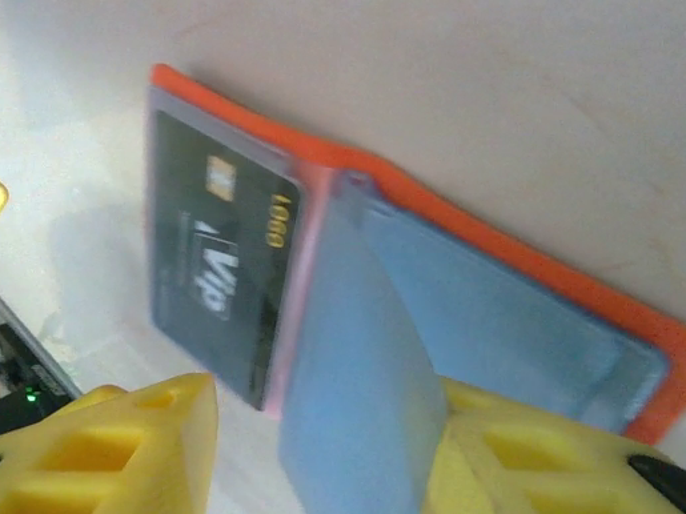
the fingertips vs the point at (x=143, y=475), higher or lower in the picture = higher
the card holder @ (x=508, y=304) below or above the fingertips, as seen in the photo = above
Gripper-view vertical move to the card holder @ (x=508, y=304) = up
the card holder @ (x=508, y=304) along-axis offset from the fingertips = 1.2cm
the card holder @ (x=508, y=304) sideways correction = 3.7cm right
